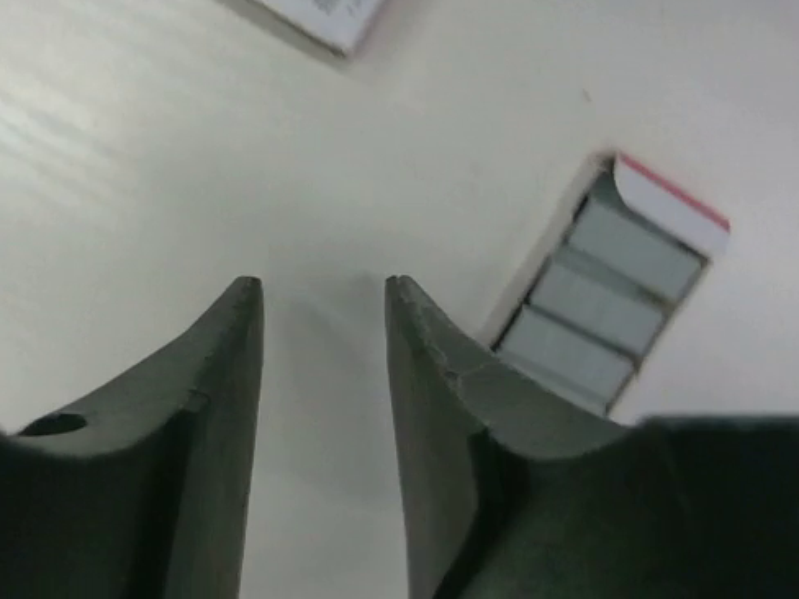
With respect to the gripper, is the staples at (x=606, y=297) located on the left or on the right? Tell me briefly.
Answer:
Right, that's it.
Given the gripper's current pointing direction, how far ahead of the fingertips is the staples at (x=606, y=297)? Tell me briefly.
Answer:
1.4 cm along the approach axis.
